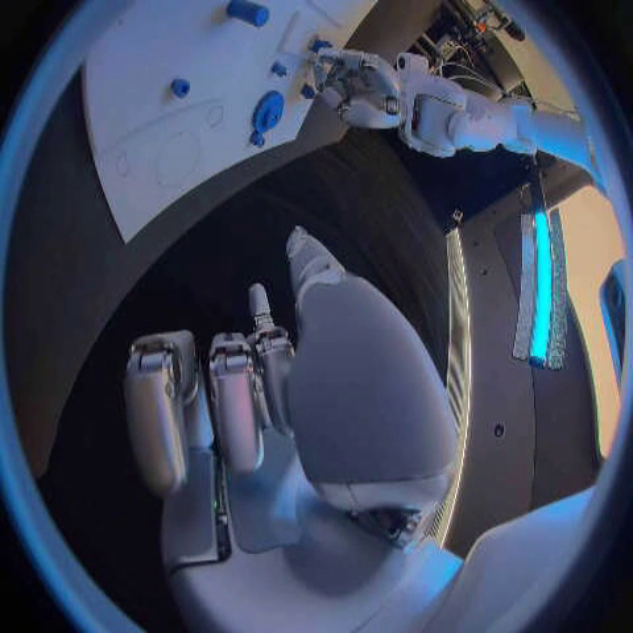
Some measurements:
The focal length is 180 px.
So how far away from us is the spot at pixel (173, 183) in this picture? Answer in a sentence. Looking through the camera, the spot at pixel (173, 183) is about 0.167 meters away.
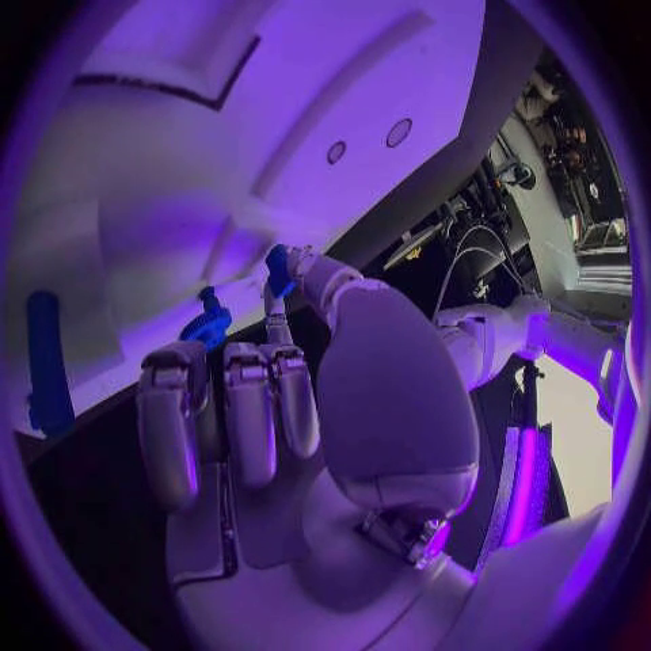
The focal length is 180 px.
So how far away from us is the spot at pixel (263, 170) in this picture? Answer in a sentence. Looking through the camera, the spot at pixel (263, 170) is about 0.077 meters away.
